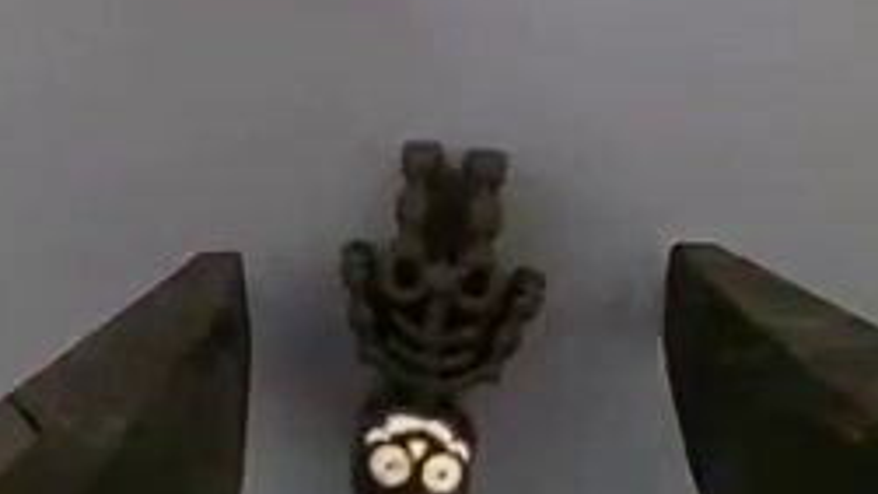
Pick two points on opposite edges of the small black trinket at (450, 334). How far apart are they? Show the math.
True size: about 1.5 cm
Edges: (358, 334), (519, 334)
Apparent size = 519 - 358 = 161 px
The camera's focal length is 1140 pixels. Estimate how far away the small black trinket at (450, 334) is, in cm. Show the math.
Distance from the camera = focal length * true size / apparent size = 1140 * 1.5 / 161 = 10.6 cm
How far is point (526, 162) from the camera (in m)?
0.112
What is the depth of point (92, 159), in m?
0.115
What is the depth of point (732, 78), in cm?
11.1
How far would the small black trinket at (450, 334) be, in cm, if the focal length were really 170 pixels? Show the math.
Distance from the camera = focal length * true size / apparent size = 170 * 1.5 / 161 = 1.6 cm
